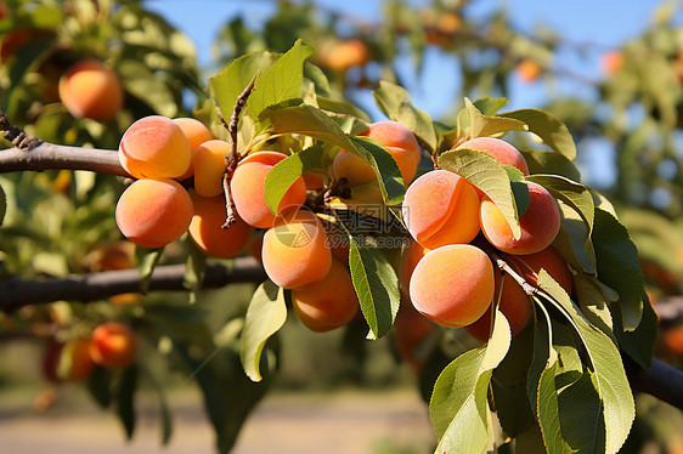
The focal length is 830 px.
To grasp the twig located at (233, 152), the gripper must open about 0.5 cm.
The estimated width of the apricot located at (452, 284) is 4.7 cm.
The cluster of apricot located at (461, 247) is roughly 10.6 cm across.
